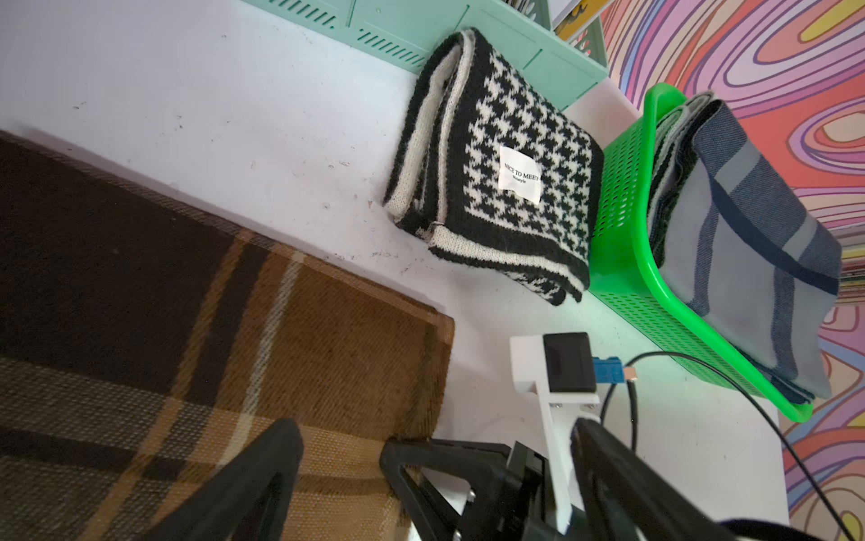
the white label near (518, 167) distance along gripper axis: 22.3 cm.
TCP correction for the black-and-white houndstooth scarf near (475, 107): Right: 3.5 cm, up: 8.4 cm.
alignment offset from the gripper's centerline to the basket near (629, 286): Right: 19.0 cm, down: 6.1 cm.
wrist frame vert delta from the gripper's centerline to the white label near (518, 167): Up: 3.8 cm.
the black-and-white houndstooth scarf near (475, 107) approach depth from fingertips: 21.2 cm.
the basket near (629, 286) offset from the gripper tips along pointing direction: 19.1 cm.
